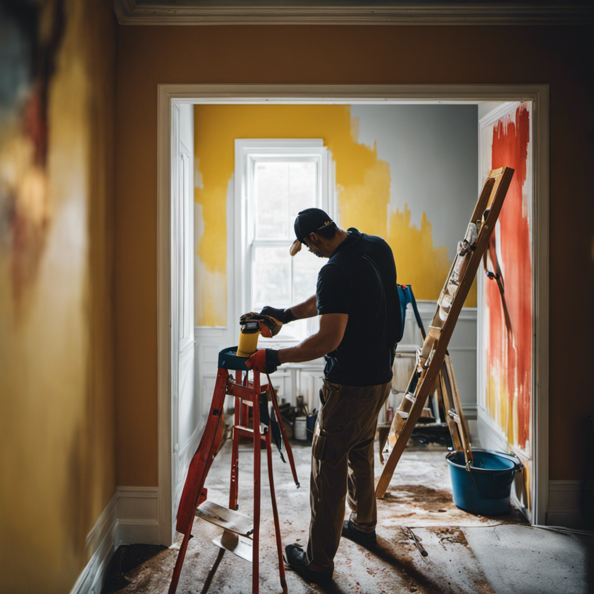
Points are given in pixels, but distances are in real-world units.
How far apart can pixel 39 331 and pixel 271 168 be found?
3.21m

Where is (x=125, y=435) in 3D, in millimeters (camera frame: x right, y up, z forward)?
(-929, -750, 2537)

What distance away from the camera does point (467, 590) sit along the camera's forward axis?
6.95 ft

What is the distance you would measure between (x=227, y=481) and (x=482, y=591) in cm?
180

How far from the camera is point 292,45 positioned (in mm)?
2520

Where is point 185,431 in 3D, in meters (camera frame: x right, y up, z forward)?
(-0.81, -0.97, 3.40)

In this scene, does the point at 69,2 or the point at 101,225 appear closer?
the point at 69,2

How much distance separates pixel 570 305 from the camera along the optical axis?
8.64 feet

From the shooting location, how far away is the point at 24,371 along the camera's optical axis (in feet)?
5.01

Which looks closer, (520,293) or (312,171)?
(520,293)

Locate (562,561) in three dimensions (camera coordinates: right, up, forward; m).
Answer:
(1.31, -1.31, 2.33)

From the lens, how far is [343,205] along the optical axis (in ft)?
14.1

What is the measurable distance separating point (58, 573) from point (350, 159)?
368 centimetres

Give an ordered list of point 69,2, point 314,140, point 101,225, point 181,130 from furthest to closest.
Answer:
point 314,140, point 181,130, point 101,225, point 69,2

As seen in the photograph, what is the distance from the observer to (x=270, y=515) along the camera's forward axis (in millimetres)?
2789

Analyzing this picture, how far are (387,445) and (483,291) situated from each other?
142 centimetres

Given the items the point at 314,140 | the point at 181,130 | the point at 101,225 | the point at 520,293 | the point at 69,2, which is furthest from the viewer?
the point at 314,140

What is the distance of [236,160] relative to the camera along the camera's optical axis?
428 centimetres

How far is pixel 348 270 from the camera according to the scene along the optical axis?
204 centimetres

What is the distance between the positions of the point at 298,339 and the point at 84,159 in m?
2.75

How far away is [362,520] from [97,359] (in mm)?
1594

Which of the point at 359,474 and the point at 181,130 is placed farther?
the point at 181,130

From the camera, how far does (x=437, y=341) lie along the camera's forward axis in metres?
2.76
